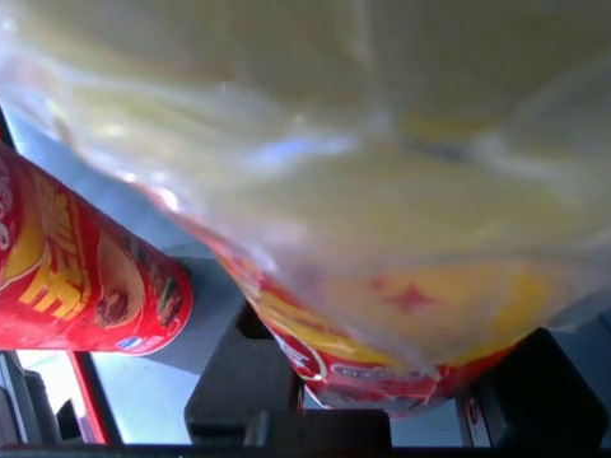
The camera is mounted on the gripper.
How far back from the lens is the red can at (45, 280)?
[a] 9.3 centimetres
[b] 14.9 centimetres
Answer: [b] 14.9 centimetres
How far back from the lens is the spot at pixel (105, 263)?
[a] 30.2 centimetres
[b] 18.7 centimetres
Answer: [b] 18.7 centimetres
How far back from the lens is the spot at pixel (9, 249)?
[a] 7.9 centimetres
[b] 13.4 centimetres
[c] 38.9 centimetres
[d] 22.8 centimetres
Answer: [b] 13.4 centimetres
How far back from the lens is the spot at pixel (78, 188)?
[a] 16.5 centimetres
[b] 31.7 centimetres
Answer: [b] 31.7 centimetres
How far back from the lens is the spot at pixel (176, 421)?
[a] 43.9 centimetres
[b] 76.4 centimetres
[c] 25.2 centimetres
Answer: [c] 25.2 centimetres
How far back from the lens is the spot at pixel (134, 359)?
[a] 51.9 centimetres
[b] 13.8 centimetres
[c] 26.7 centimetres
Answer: [c] 26.7 centimetres
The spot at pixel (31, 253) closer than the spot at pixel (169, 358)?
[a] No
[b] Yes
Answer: [b] Yes
